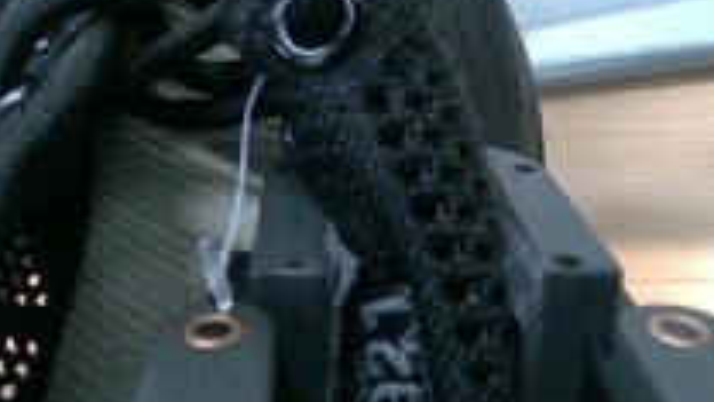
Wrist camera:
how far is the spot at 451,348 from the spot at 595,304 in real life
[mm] 16
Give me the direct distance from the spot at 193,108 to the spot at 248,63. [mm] 22
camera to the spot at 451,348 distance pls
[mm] 81
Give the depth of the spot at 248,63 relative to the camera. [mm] 89
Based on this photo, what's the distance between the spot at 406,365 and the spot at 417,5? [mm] 43
